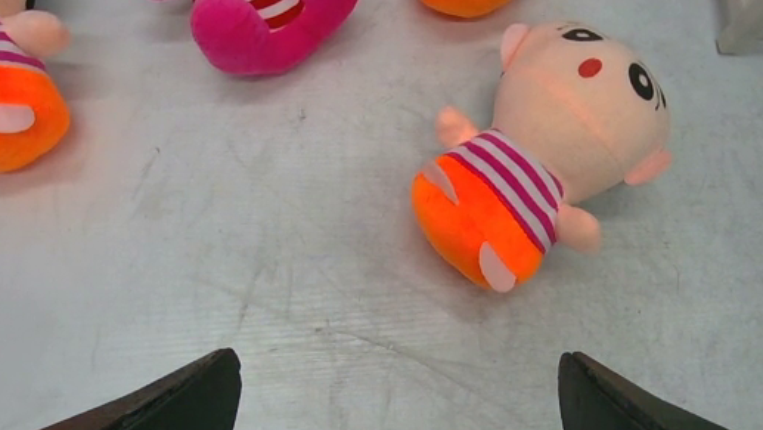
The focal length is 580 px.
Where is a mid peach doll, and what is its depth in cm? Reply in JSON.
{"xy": [579, 127], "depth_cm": 31.4}
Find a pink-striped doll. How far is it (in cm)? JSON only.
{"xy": [270, 0], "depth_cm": 34.7}
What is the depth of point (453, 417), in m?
0.361
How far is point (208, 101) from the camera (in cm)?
38.4
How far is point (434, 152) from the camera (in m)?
0.395
